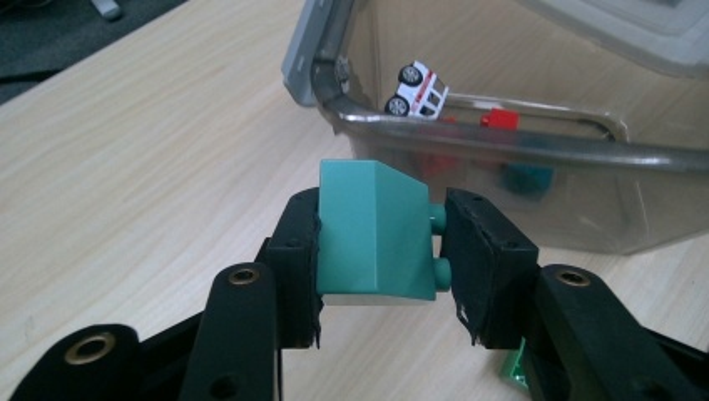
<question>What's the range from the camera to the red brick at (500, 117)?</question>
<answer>The distance from the camera to the red brick at (500, 117) is 25.7 cm.</answer>
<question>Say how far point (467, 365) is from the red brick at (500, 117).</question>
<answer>In the real scene, point (467, 365) and the red brick at (500, 117) are separated by 16.7 cm, point to point.</answer>
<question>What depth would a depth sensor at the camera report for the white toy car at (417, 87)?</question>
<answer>The camera is separated from the white toy car at (417, 87) by 25.8 cm.</answer>
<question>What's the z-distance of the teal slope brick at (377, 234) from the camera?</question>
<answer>The teal slope brick at (377, 234) has a depth from the camera of 8.6 cm.</answer>
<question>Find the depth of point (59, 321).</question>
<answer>Seen from the camera, point (59, 321) lies at a depth of 23.9 cm.</answer>
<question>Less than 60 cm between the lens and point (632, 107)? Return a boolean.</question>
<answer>true</answer>
